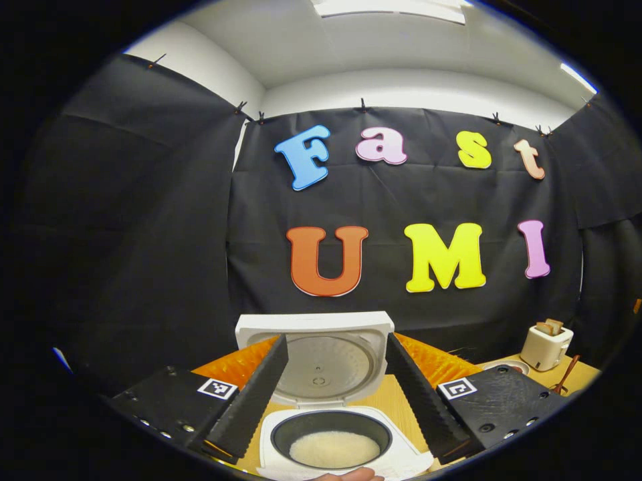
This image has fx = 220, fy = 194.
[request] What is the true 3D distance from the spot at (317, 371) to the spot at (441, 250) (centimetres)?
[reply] 64.6 cm
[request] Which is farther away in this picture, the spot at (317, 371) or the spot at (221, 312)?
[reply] the spot at (221, 312)
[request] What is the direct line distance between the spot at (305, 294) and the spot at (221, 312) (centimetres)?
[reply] 34.5 cm
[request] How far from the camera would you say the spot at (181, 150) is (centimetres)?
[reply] 58.8 cm
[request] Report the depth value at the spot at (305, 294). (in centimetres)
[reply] 74.6 cm
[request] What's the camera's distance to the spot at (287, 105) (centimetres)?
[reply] 136.1 cm
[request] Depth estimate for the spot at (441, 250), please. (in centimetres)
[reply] 69.3 cm
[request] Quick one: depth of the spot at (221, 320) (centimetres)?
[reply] 70.4 cm
